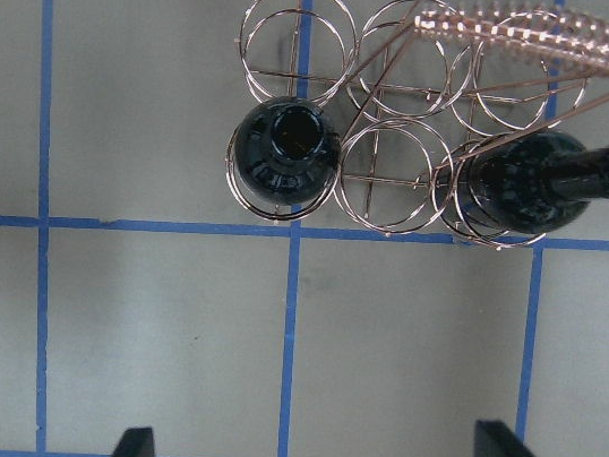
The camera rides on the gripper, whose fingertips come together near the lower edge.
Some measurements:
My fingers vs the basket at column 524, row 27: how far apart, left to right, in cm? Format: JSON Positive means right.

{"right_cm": 7.6}

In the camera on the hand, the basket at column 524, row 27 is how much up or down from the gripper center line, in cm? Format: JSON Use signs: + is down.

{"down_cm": -13.1}

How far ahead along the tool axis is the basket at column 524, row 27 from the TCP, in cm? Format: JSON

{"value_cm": 3.3}

